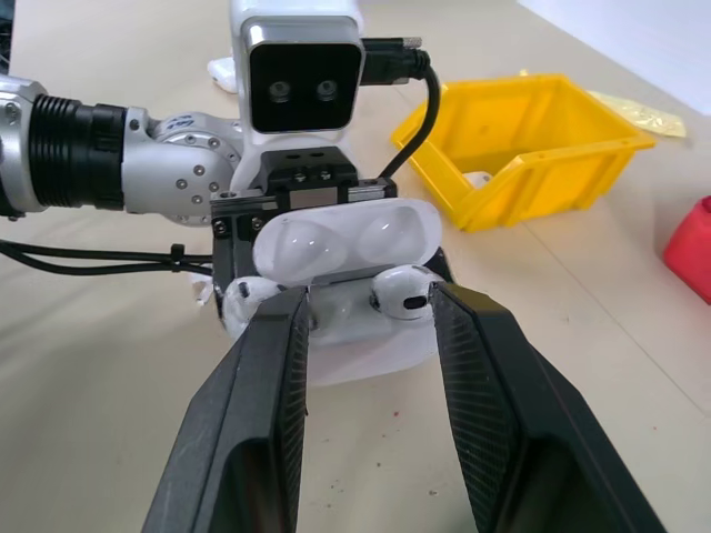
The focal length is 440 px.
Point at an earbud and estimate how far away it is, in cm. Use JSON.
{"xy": [401, 288], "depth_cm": 13.0}
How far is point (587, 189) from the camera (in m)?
0.410
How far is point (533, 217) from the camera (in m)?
0.410
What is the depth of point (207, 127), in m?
0.224
